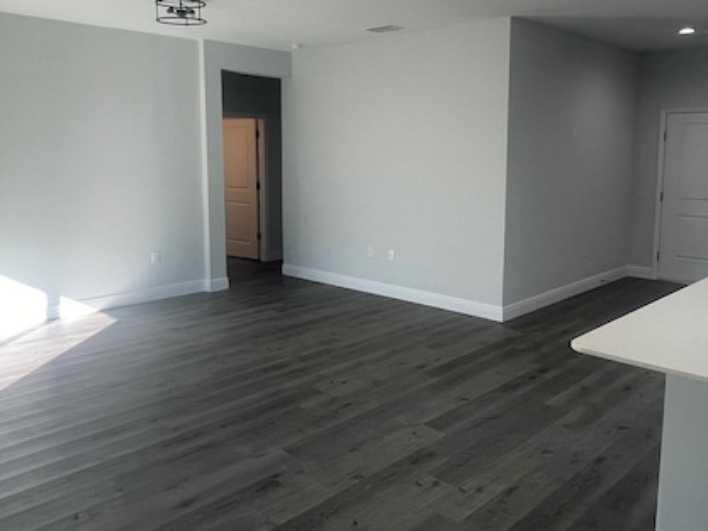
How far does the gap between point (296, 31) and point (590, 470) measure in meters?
4.47

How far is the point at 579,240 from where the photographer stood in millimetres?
6254

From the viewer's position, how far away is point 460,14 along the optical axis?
4.78 meters

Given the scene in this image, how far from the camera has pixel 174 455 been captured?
307 centimetres

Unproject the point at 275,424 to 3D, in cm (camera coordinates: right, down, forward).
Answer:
(-43, 88, 339)

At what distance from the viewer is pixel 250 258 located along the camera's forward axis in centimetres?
868

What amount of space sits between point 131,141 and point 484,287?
11.9 feet

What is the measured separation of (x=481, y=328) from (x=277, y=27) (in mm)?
3263

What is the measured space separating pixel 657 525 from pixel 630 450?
0.98 metres

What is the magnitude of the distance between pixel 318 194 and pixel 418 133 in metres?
1.60

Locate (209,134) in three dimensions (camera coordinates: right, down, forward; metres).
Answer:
(-1.51, -1.38, 6.25)

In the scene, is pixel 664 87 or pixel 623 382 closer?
pixel 623 382

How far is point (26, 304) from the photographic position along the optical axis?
5.32 m

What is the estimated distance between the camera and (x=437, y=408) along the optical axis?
3.59 metres

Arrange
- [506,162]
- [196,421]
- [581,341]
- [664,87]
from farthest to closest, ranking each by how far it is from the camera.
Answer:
[664,87], [506,162], [196,421], [581,341]

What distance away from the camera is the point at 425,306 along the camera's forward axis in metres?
5.89

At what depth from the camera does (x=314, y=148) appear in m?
6.81

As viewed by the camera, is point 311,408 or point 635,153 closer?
point 311,408

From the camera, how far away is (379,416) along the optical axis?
348cm

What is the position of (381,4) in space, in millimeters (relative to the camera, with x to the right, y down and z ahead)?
(206, -1986, 4433)

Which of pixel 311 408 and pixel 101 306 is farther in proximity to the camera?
pixel 101 306

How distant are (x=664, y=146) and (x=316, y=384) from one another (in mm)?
5298

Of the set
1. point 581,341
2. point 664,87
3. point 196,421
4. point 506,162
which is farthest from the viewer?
point 664,87
